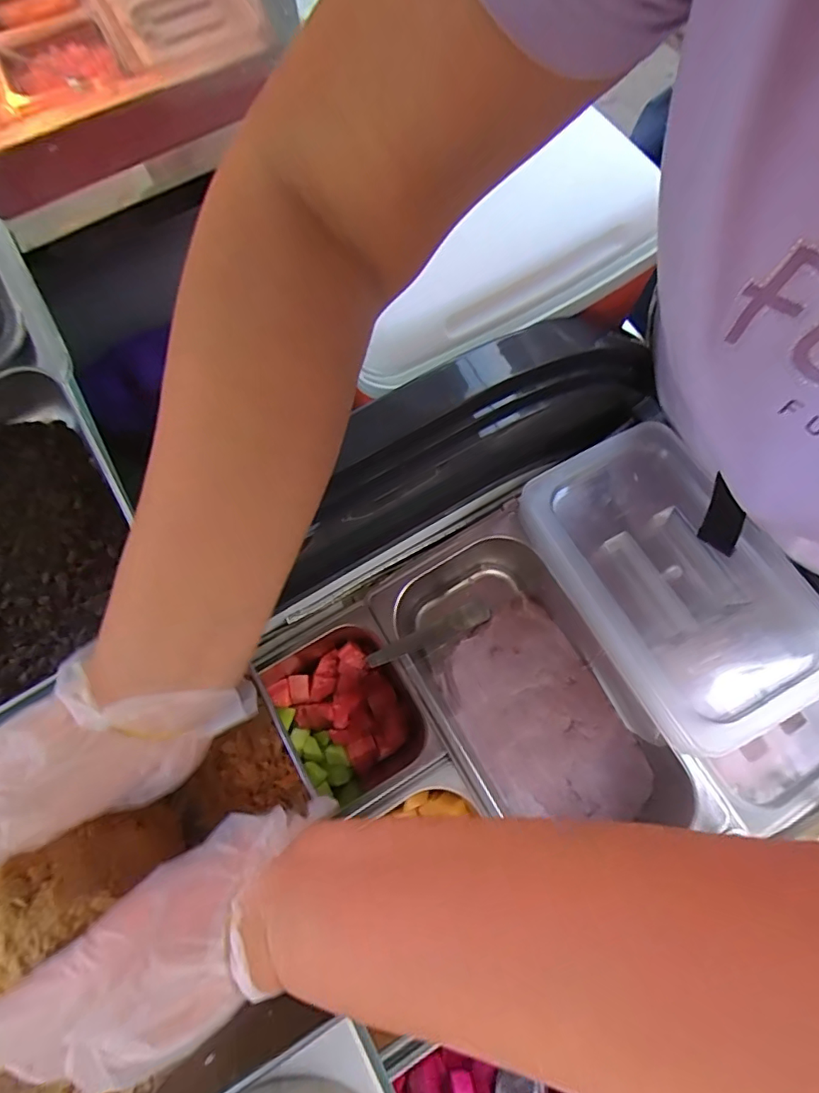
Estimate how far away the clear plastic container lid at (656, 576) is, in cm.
45.2
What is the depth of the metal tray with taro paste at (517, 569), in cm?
50.2
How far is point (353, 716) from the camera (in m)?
0.450
